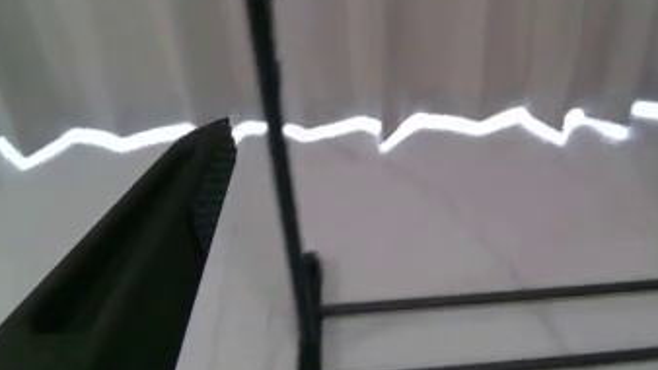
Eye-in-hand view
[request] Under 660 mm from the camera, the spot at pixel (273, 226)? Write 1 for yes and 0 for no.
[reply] 0
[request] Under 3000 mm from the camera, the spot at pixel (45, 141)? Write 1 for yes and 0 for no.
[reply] 1
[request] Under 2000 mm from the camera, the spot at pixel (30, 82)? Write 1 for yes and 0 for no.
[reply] 1
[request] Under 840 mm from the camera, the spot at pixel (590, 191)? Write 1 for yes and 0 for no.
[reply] 0
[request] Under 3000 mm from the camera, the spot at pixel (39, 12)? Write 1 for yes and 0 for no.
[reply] 1
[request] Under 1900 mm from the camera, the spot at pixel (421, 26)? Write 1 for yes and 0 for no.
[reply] 1
